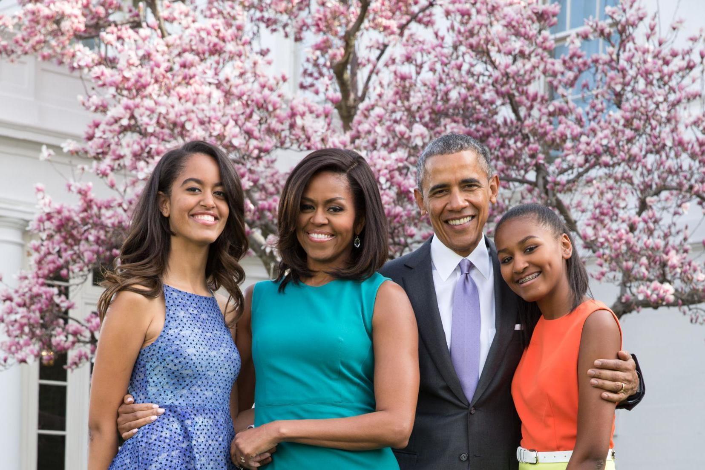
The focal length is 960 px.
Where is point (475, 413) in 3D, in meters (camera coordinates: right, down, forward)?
(0.43, 0.62, 3.34)

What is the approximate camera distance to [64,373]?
9.59 metres

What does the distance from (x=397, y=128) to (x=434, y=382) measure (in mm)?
3999

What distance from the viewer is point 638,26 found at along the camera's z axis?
803 centimetres

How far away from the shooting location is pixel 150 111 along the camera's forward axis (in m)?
6.61

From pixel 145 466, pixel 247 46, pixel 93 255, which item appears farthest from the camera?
pixel 247 46

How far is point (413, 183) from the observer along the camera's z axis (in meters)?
6.95

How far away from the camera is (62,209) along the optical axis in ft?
22.8

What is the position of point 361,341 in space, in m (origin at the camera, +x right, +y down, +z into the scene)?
(0.03, 0.34, 3.10)

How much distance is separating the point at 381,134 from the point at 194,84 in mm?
1453

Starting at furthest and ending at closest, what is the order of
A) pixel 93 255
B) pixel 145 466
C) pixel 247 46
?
pixel 247 46 > pixel 93 255 > pixel 145 466

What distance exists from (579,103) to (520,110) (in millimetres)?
1750

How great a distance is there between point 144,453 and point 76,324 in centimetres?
437

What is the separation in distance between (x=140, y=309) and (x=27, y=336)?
4.41 m

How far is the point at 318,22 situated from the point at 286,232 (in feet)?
18.6

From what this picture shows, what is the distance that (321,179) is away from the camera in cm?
321

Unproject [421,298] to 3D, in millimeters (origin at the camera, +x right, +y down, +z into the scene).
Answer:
(254, 232, 3529)

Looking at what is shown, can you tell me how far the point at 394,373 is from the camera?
302 centimetres

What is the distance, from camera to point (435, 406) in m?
3.41

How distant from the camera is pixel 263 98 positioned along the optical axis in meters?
7.09

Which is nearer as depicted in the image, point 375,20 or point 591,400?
point 591,400

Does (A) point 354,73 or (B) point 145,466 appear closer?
(B) point 145,466

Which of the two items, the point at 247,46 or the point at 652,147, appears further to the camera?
the point at 247,46
